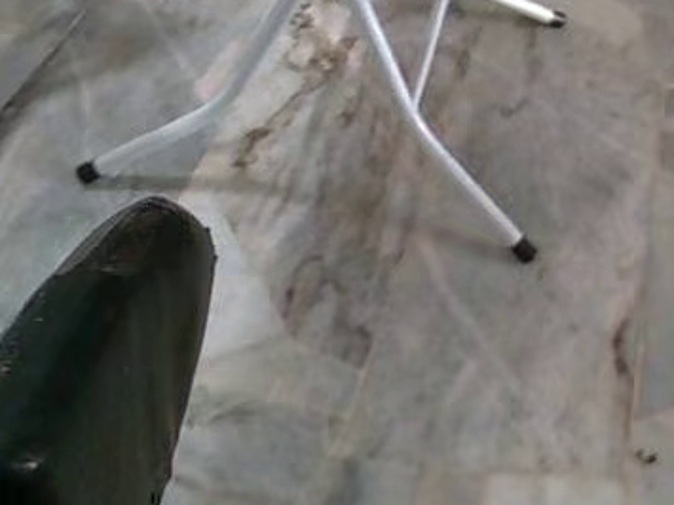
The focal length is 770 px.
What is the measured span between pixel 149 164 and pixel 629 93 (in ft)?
2.357

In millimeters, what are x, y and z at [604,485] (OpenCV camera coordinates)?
(289, 250, 819)

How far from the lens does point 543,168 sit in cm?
106.3

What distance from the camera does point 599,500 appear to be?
2.660 ft

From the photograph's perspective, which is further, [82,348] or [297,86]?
[297,86]

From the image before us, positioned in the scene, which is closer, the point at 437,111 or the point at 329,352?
the point at 329,352

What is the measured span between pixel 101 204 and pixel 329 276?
318mm

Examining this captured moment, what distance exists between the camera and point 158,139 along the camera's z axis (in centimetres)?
100.6

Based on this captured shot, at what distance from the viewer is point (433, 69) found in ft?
3.864

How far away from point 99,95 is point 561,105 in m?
0.681

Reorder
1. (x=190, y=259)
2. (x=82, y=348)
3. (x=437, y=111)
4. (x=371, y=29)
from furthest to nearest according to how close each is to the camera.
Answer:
(x=437, y=111)
(x=371, y=29)
(x=190, y=259)
(x=82, y=348)

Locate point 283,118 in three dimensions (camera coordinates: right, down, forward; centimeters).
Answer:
(-7.5, -19.4, 112.3)

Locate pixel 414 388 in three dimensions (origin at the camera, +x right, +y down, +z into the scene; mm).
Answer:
(90, 154, 882)

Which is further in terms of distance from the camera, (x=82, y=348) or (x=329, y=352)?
(x=329, y=352)

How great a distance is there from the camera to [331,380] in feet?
2.913

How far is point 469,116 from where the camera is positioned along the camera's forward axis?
1.121 m

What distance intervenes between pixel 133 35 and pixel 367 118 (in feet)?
1.323

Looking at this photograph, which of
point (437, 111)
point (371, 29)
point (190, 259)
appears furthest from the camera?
point (437, 111)

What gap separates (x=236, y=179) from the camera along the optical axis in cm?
105.6

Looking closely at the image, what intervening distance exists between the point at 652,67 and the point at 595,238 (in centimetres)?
37.4

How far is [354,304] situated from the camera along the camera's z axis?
3.095 feet

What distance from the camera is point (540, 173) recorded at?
1.059 meters

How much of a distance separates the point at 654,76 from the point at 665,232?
0.312 metres
